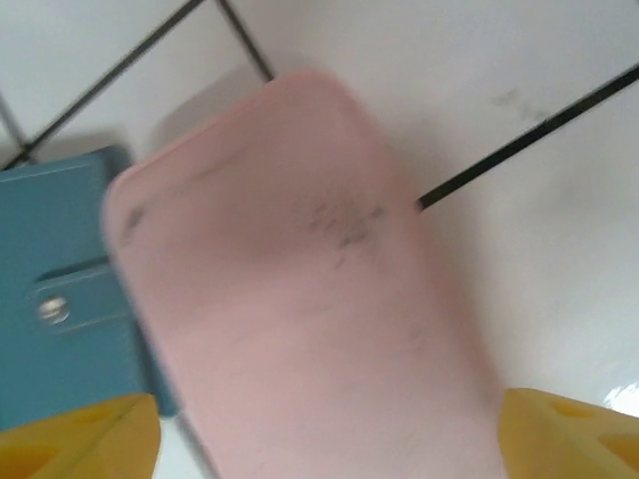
Find out if the spot at (25, 213) is farther than 0.097 m from the camera Answer: yep
Next: the spot at (502, 283) or the spot at (91, 196), which is closer to the camera? Answer: spot at (502, 283)
Distance of the spot at (525, 126) from the lens? (Unit: metres) Leave out the unit. Answer: 0.132
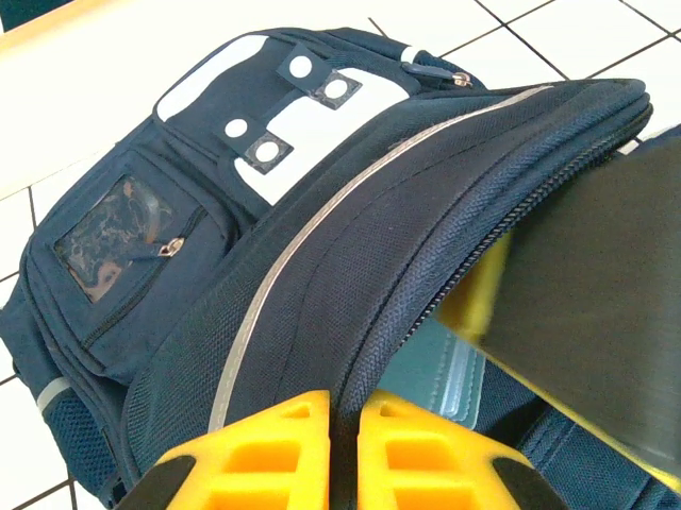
Find out if the spot at (49, 370) is farther than 0.48 m from the camera Answer: nope
Next: the spot at (282, 138) or the spot at (452, 446), which is closer to the camera? Answer: spot at (452, 446)
Distance of the spot at (83, 156) from the lens? (Unit: metres) Leave out the unit. Answer: 0.440
